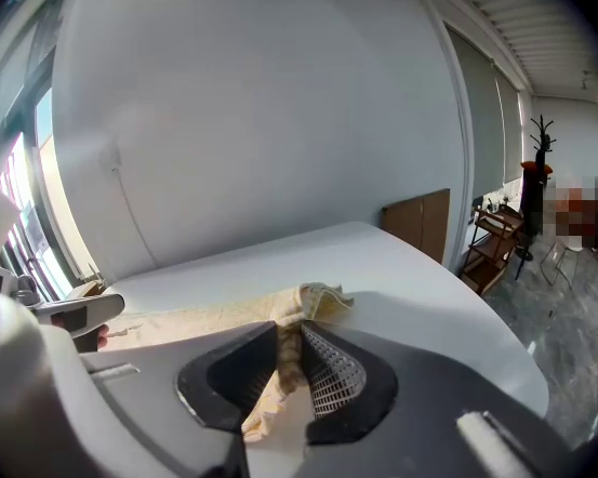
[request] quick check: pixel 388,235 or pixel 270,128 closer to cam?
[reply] pixel 388,235
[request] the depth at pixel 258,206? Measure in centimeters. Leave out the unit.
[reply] 59.6
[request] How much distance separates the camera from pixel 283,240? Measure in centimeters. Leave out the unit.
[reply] 53.4
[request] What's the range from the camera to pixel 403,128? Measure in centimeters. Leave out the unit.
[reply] 60.6
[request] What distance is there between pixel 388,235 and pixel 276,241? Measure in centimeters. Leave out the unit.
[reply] 34.5
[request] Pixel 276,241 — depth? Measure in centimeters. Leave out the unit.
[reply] 54.3
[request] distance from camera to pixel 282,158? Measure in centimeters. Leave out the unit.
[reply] 55.5
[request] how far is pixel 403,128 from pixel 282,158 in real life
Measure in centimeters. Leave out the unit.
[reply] 59.8
